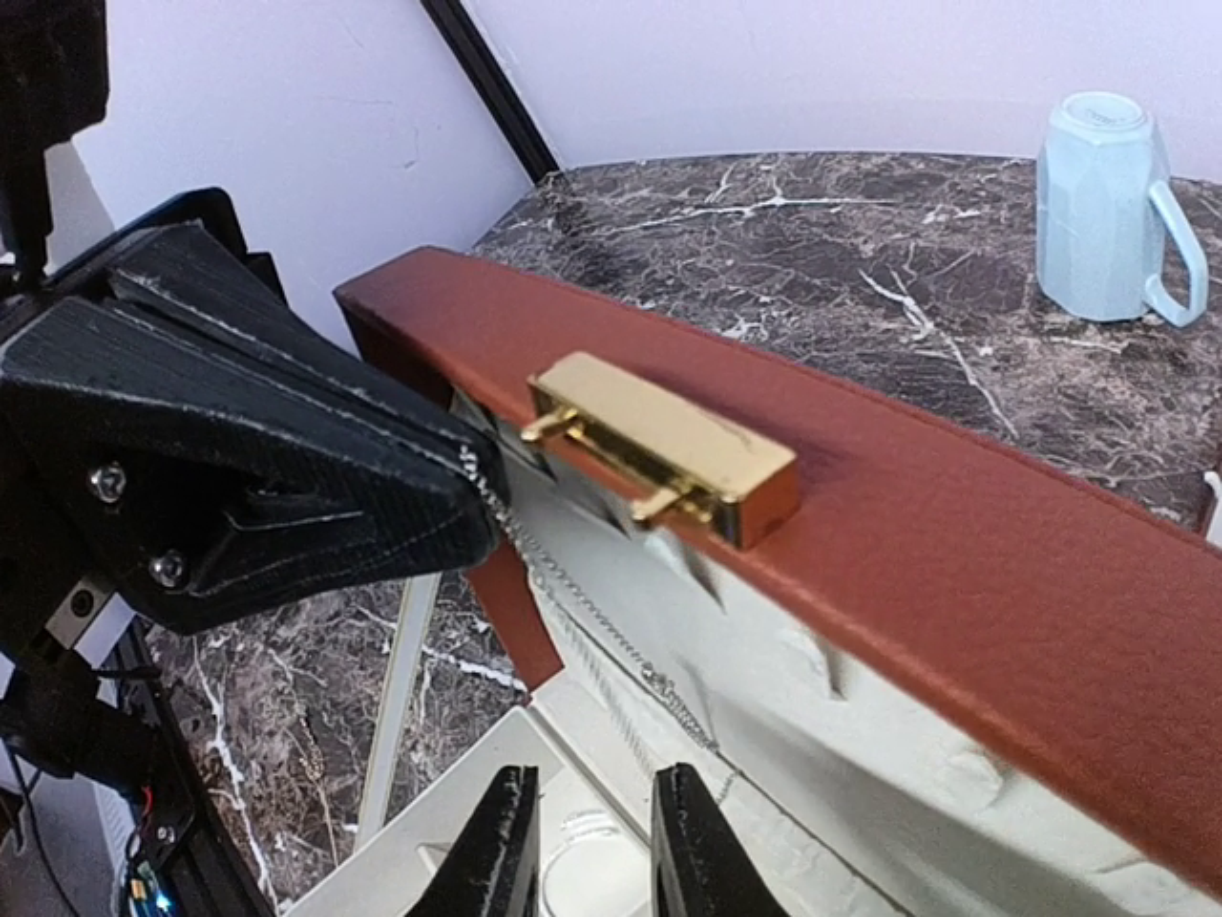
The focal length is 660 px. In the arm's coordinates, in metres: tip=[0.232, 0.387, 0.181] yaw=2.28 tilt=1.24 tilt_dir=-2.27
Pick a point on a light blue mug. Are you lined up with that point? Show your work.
Light blue mug: pixel (1110, 211)
Spot straight below the gripper: (785, 879)
Error right in the picture ≈ 0.239 m
Error up in the picture ≈ 0.229 m
Picture right, in the arm's axes = (cos(yaw), sin(yaw)) = (cos(2.28), sin(2.28)) = (-0.651, 0.759)
Picture up, in the arm's axes = (-sin(yaw), cos(yaw)) = (-0.759, -0.651)
Move = error right × picture right + error up × picture up = 0.239 × (-0.651, 0.759) + 0.229 × (-0.759, -0.651) = (-0.329, 0.032) m
Goal = tip + move = (0.232, 0.387) + (-0.329, 0.032) = (-0.097, 0.419) m
Length of the move = √((-0.329)² + 0.032²) = 0.331 m
Lined up (within 0.02 m)? 0.331 ≥ 0.02, so no
